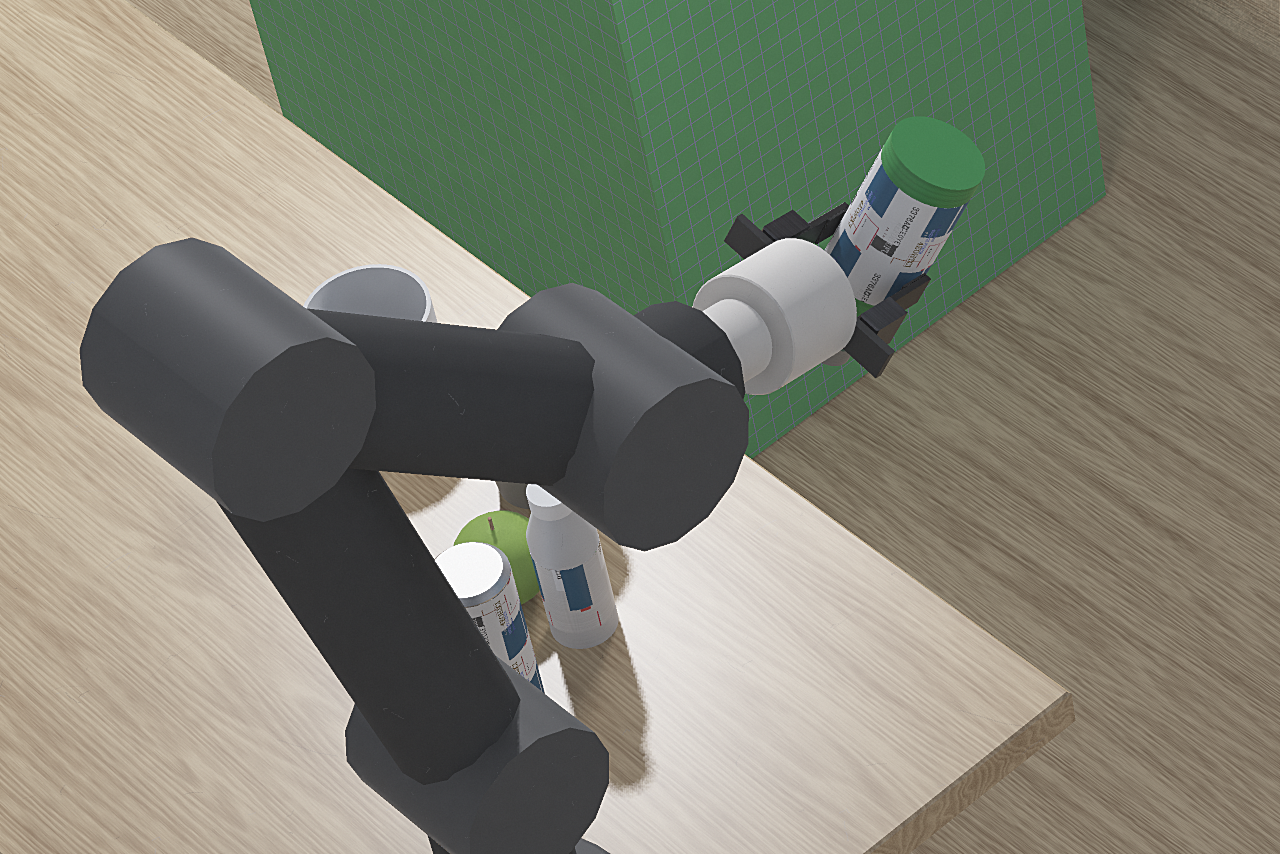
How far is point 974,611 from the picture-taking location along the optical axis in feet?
13.00

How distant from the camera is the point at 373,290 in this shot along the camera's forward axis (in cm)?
312.2

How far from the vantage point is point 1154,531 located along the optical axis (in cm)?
399.3

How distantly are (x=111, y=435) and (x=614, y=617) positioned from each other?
1.357 feet

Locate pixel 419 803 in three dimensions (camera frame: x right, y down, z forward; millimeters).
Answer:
(-124, 212, 2620)

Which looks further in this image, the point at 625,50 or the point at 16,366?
the point at 625,50

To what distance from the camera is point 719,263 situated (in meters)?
3.96

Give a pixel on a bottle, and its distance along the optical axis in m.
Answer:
[904,210], 2.624 m

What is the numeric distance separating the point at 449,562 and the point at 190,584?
27.6 cm

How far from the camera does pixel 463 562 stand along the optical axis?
9.292ft

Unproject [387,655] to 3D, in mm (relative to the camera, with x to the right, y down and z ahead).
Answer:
(-136, 123, 2500)

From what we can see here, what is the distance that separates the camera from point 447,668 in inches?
99.64

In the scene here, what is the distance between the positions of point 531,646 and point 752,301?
0.39 metres

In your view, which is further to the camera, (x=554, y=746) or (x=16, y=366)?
(x=16, y=366)

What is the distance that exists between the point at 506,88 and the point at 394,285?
0.88m

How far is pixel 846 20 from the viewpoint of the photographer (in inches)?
154.06

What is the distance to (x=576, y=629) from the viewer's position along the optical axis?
9.631 feet

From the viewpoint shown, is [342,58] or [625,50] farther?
[342,58]
